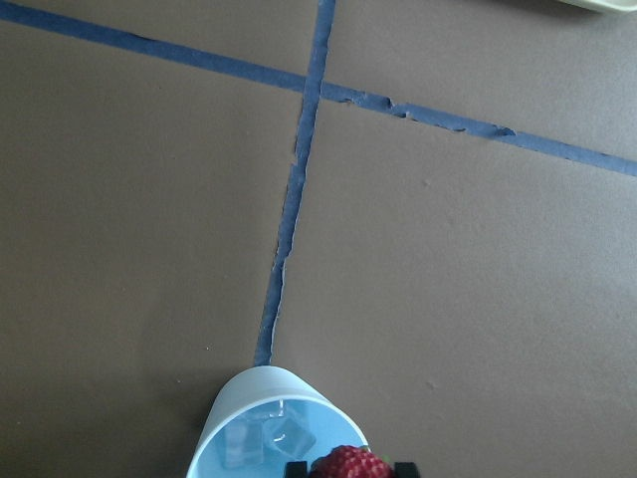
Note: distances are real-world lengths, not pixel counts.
Going straight from the point at column 313, row 227 to the point at column 470, row 253 covers 4.0 inches.
In this image, the depth of the point at column 83, row 206 is roughly 9.7 inches.
The range from the camera to the point at column 599, row 424 is 12.4 inches.
The depth of the point at column 470, row 253 is 11.5 inches.
Straight-line distance, the point at column 530, row 211 to the point at column 599, row 424: 6.1 inches.
The direct distance between the point at column 358, row 158 and the point at column 125, row 35 works out to 5.7 inches.
The estimated depth of the point at column 313, row 227 from the camera is 10.7 inches.
The z-distance from the camera to the point at column 125, row 35 is 9.8 inches.
